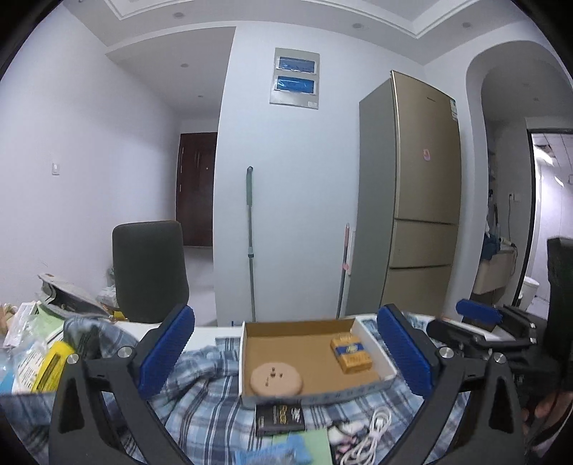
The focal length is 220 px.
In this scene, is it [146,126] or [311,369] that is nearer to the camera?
[311,369]

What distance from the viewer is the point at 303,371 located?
0.335m

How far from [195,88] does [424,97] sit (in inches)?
106.64

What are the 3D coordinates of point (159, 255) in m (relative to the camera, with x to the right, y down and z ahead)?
(-0.583, 0.064, 0.892)

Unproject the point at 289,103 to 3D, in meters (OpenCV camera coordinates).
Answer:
(0.025, -0.918, 1.261)

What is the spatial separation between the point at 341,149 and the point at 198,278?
2.288 m

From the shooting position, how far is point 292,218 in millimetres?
1425

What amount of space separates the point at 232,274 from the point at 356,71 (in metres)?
1.777

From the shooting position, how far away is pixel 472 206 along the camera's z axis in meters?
1.110

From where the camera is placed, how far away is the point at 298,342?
41.4 cm

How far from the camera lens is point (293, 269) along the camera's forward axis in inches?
58.84

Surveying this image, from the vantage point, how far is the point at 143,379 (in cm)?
5.6

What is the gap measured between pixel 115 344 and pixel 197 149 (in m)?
4.074

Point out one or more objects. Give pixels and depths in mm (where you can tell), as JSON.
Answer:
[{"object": "coiled white cable", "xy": [369, 436]}, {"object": "blue soft cloth", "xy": [276, 451]}, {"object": "open cardboard box", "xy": [251, 358], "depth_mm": 362}, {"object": "blue plaid cloth", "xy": [201, 404], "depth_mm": 240}, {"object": "round tan disc", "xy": [276, 381], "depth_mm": 293}, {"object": "dark booklet", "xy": [279, 419], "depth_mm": 218}]

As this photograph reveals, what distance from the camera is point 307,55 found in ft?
3.864

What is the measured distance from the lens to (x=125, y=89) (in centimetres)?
146.3

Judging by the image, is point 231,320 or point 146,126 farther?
point 146,126

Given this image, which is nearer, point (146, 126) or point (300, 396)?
point (300, 396)
